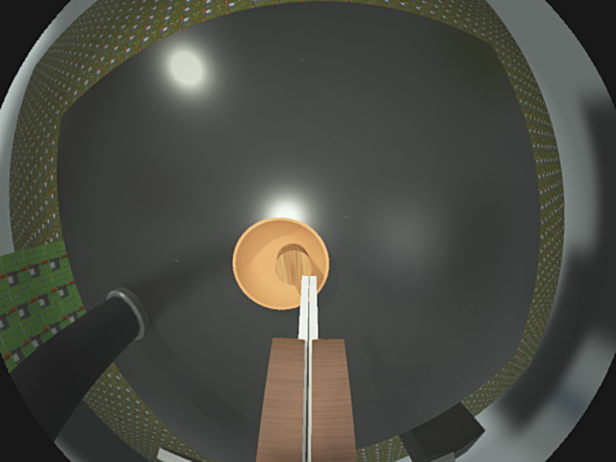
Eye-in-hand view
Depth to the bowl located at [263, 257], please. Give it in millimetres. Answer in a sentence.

In camera coordinates, the bowl located at [263, 257] has a depth of 238 millimeters.

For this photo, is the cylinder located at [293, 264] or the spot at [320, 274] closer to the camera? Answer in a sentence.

Between the cylinder located at [293, 264] and the spot at [320, 274], the one more in the foreground is the cylinder located at [293, 264].

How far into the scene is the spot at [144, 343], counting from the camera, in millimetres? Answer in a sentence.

The picture puts the spot at [144, 343] at a depth of 239 millimeters.

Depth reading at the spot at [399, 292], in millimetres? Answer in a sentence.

Measured from the camera, the spot at [399, 292] is 267 millimeters away.

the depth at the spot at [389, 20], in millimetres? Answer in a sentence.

Seen from the camera, the spot at [389, 20] lies at a depth of 212 millimeters.

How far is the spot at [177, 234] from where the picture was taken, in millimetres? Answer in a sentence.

Along the camera's viewing axis, the spot at [177, 234] is 228 millimeters out.

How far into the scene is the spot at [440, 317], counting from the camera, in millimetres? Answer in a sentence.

The camera sees the spot at [440, 317] at a depth of 284 millimeters.

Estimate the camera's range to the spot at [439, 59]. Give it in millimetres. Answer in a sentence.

Relative to the camera, the spot at [439, 59] sits at a depth of 230 millimeters.

